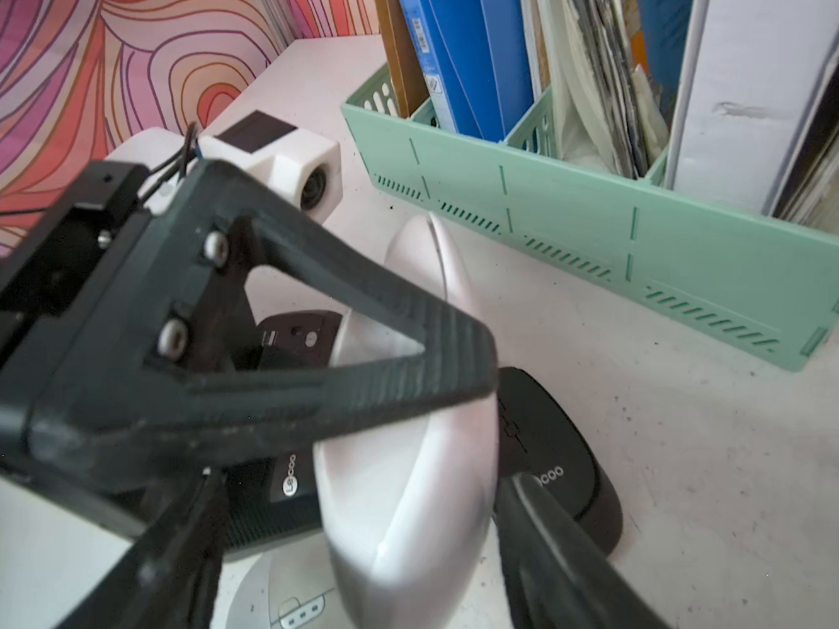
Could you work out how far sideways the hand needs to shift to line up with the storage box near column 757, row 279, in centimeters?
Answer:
That's 17.5 centimeters to the right.
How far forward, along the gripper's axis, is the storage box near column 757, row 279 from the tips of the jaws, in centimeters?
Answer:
Looks like 10.7 centimeters.
